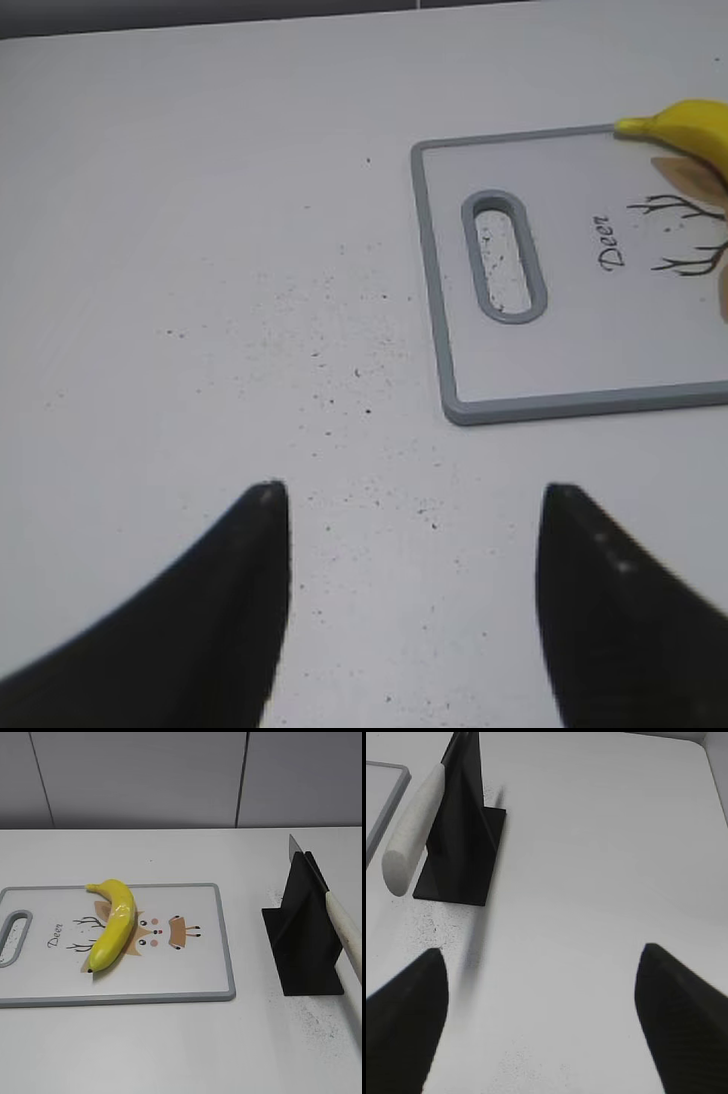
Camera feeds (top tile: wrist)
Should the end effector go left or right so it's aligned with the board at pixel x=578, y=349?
right
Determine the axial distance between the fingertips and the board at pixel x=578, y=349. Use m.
0.277
